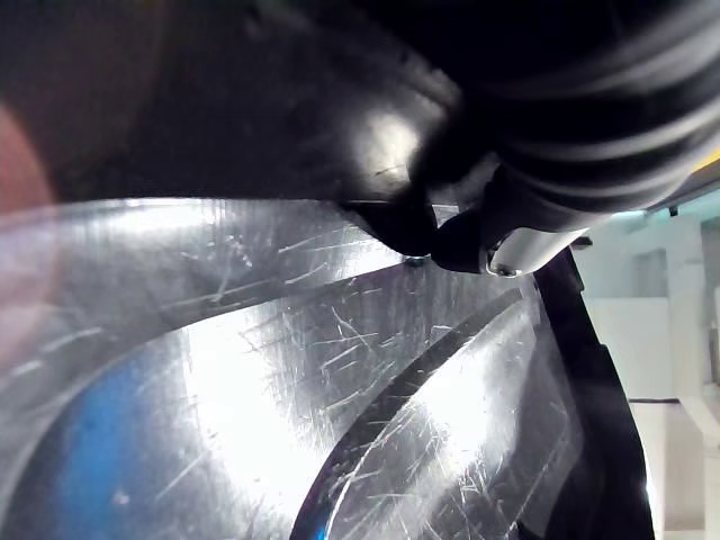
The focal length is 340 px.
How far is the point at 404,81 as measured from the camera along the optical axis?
0.313 feet

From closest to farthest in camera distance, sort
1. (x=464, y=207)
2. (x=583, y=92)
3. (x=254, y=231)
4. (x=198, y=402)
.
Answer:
(x=583, y=92)
(x=198, y=402)
(x=254, y=231)
(x=464, y=207)

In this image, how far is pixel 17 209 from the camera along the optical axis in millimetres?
46

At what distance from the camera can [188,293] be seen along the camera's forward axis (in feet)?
0.205

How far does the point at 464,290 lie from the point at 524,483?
7.9cm

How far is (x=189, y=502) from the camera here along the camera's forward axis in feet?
0.306

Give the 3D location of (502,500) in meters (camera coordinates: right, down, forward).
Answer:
(0.048, 0.078, 0.122)

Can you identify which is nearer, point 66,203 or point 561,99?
point 561,99

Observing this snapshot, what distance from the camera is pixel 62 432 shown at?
82 mm

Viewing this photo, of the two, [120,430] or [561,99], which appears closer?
[561,99]

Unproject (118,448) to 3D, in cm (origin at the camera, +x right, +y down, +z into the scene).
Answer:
(-6.1, 4.1, 8.3)

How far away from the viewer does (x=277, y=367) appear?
0.075 m

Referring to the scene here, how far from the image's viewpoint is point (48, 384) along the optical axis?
0.047m

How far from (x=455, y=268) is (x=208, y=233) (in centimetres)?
8.3

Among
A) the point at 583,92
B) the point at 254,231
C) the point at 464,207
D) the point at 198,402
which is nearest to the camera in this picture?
the point at 583,92

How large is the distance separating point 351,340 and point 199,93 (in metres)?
0.065

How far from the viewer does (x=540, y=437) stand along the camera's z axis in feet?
0.518

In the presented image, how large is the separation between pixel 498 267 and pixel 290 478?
0.261ft

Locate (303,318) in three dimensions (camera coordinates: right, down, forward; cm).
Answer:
(-1.5, 0.9, 8.0)

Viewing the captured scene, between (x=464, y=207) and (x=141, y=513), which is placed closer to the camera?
(x=141, y=513)

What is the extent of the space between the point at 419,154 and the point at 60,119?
0.333 ft

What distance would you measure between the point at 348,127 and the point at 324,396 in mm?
85

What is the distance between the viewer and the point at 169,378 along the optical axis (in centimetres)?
6.0
